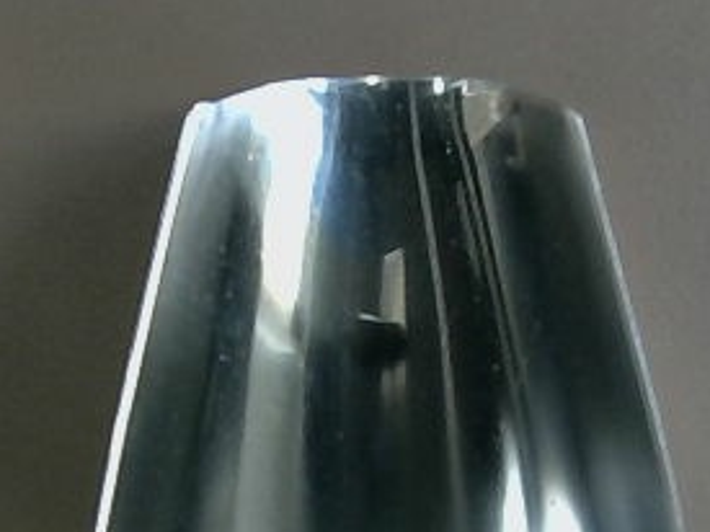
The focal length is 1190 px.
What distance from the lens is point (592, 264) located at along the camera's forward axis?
0.236 metres

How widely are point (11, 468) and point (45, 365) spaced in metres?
0.023

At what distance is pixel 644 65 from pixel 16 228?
0.140m

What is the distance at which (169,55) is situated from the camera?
261 mm

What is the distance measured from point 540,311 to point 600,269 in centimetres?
1.6

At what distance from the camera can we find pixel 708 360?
25.6 centimetres

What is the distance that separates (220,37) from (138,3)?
0.019 metres

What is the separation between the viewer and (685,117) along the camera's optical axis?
10.27 inches

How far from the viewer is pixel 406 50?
0.261m

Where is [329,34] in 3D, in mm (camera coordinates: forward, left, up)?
(262, 6, 50)

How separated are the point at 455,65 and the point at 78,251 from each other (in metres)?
0.090

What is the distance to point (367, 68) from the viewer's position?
0.856ft

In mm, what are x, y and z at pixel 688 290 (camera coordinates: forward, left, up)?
(257, -72, -5)

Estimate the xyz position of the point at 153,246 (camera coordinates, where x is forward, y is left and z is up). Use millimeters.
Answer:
(258, 43, 4)

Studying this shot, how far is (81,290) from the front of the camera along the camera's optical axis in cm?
25.6

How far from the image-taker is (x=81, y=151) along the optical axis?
0.259 m

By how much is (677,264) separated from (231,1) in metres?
0.112

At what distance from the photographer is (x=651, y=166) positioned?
0.852 feet
